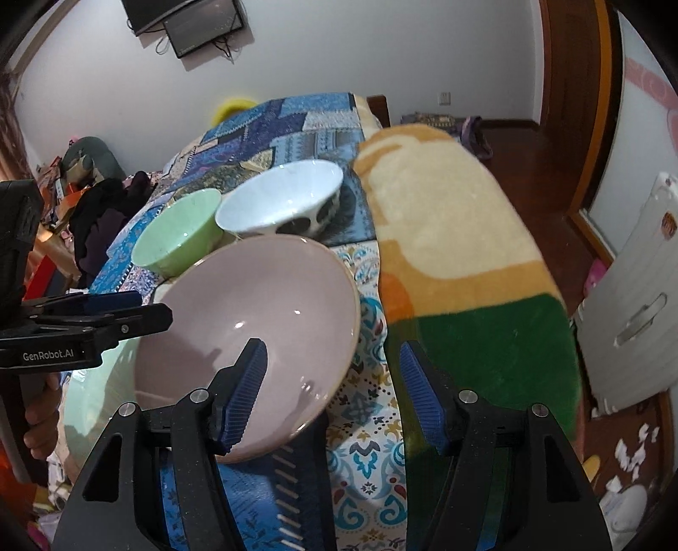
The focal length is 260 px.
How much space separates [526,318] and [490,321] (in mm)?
28

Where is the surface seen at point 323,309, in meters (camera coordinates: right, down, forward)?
(-0.005, 0.017, 0.162)

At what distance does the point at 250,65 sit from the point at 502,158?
152.6 cm

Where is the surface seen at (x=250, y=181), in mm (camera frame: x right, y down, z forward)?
(-103, -127, 305)

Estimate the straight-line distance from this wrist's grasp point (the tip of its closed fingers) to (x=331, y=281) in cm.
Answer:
4.7

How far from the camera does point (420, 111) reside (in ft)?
4.316

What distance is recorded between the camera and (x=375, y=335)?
164 millimetres

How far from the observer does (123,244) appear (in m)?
0.436

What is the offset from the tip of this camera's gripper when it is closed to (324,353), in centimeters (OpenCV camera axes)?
(-0.5, 0.6, 2.2)

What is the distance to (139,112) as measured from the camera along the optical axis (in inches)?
39.50

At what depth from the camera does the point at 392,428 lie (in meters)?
0.124

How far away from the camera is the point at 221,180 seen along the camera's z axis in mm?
431

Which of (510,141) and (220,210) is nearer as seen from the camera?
(220,210)

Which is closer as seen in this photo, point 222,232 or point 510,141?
point 222,232

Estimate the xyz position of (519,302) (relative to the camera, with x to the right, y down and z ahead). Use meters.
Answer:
(0.129, 0.014, 0.146)

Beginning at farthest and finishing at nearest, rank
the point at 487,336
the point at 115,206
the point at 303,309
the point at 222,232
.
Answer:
the point at 115,206
the point at 222,232
the point at 303,309
the point at 487,336

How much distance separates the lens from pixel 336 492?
11.1 centimetres

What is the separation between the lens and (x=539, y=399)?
0.353 feet

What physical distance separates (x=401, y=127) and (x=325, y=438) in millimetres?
351

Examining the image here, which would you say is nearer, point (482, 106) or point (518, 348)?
point (518, 348)

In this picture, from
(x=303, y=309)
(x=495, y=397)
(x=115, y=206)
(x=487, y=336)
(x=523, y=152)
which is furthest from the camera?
(x=523, y=152)

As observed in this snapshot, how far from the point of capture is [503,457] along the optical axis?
0.094m

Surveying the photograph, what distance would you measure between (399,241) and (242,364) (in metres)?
0.163

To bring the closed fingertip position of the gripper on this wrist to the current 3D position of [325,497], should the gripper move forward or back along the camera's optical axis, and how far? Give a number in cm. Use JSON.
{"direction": "back", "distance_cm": 2.0}

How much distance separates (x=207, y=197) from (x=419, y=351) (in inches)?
12.95

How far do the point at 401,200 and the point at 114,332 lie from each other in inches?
9.80

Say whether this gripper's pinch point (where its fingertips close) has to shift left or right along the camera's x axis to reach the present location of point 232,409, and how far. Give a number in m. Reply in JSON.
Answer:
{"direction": "left", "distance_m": 0.032}
